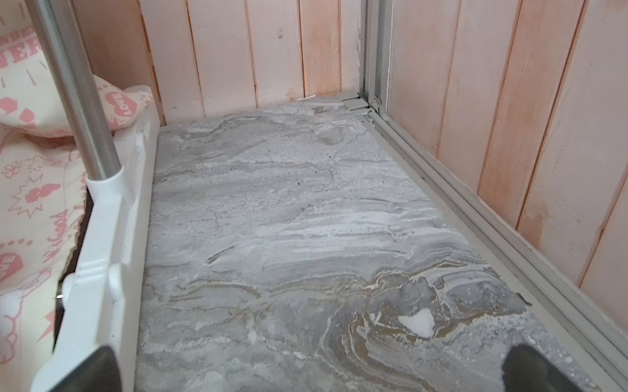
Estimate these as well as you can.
From where the picture was taken, the surface at (140, 5) is about 43cm away.
The 3D distance between the surface at (516, 18) and the surface at (140, 5) comes to 39cm.
The surface at (261, 250) lies at roughly 32cm from the camera.
In camera coordinates, the surface at (516, 18) has a depth of 32cm.
Seen from the camera, the surface at (379, 387) lies at a depth of 23cm.
From the viewpoint of this photo, the surface at (11, 39) is 26cm away.
The surface at (89, 234) lies at roughly 27cm from the camera.
